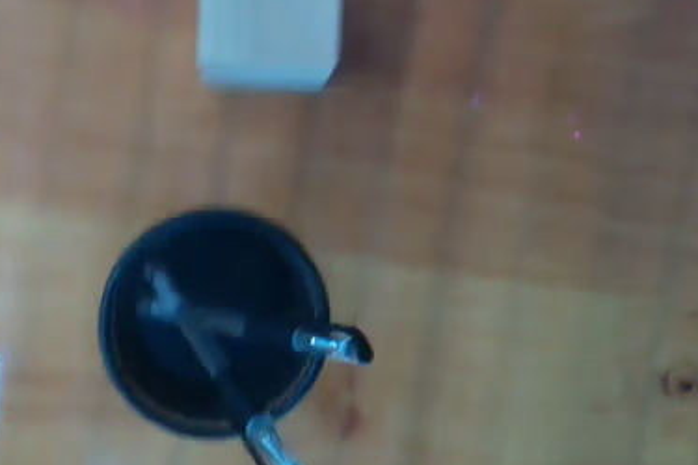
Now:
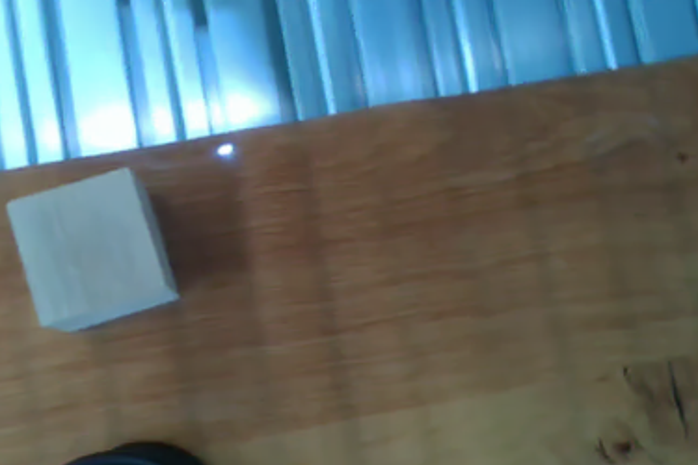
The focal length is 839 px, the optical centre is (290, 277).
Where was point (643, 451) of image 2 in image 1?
out of view
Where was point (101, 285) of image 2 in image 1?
[269, 42]
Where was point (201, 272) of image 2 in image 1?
[353, 70]
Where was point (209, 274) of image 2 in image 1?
[359, 75]
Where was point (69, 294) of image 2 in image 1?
[236, 39]
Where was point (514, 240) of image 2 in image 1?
[668, 151]
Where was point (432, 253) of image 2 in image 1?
[585, 135]
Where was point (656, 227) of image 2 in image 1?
out of view
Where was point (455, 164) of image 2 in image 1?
[642, 52]
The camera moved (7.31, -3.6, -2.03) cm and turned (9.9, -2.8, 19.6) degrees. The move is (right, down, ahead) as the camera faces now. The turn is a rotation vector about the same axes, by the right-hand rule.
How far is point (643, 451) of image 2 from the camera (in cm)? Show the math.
Same point in image 1: out of view, so can't triangulate
Depth ≈ 44.2 cm
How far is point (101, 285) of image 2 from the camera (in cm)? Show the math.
Same point in image 1: (269, 42)
Lens distortion: small
Without the rotation = (269, 42) rotated by (-9.9, 2.8, -19.6) degrees = (258, 203)
Disparity in x = 258 − 101 = 157 px
Pixels from centre = 258 − 290 = -32 px
Depth = (focal length × move right − pixels from centre × move ahead) / disparity = (839 × 7.31 − (-32) × (-2.03)) / 157 = (6133.09 − 64.96) / 157 = 6068.13 / 157 = 38.7 cm
